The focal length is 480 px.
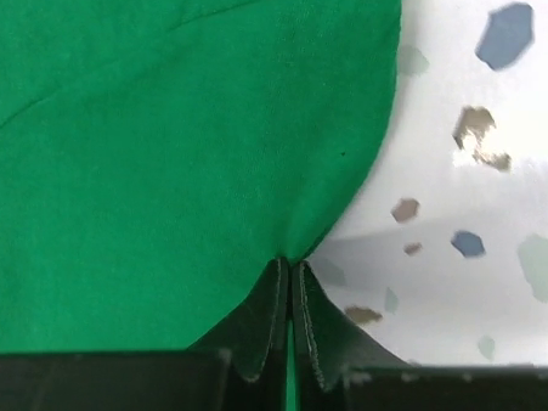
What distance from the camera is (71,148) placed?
15.9cm

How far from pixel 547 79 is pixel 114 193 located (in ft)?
0.432

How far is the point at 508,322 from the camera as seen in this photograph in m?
0.141

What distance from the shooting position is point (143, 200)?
0.519 feet

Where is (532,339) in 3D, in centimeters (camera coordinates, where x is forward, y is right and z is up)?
(14.1, 7.9, -4.1)

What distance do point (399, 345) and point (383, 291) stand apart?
0.069 ft

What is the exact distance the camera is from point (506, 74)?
11.8 centimetres

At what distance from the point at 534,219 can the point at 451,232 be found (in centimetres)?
2.2

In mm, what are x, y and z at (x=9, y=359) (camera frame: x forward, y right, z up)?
(35, -19, -11)

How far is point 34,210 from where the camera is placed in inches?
6.79

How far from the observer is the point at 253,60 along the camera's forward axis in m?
0.133

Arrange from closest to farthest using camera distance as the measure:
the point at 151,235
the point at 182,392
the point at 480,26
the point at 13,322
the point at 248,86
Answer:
the point at 182,392 → the point at 480,26 → the point at 248,86 → the point at 151,235 → the point at 13,322

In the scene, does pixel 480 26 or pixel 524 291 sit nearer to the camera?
pixel 480 26

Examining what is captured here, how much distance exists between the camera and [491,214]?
0.430ft

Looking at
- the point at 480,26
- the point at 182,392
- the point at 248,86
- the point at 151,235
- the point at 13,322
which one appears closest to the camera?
the point at 182,392

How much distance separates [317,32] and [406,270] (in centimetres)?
7.4

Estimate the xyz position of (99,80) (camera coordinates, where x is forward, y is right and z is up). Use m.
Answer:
(0.148, -0.053, 0.038)

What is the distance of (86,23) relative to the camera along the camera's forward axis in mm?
143

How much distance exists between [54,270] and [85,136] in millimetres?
57

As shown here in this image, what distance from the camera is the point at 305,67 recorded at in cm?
13.0

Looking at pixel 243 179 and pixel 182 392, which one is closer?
pixel 182 392

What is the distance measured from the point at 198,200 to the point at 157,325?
0.055 m

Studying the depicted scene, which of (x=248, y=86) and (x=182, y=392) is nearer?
(x=182, y=392)
